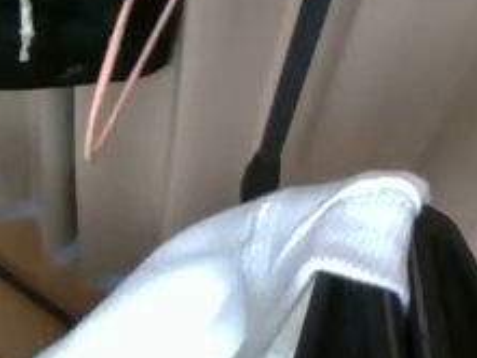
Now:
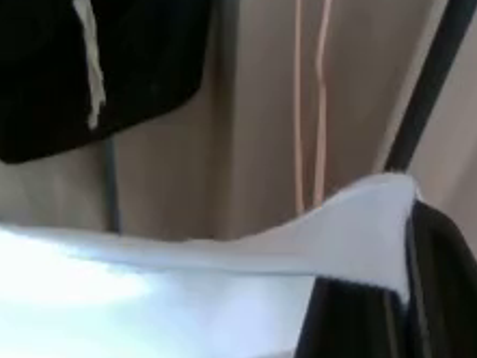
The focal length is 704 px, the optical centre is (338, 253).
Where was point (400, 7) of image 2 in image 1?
[337, 6]
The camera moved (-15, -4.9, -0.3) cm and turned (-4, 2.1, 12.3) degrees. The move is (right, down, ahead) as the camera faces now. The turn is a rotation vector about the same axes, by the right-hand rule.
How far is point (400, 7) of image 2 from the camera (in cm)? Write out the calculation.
In image 1: (337, 6)
Lens distortion: small
Corrected for the turn = (337, 6) rotated by (4, -2.1, -12.3) degrees = (251, -42)
Shift in x = 251 - 400 = -149 px
Pixels from centre = 251 - 338 = -87 px
Depth = (focal length * move right - pixels from centre * move ahead) / shift = (704 * (-15) - (-87) * (-0.3)) / (-149) = (-10560 - 26.1) / (-149) = -10586.1 / (-149) = 71.0 cm
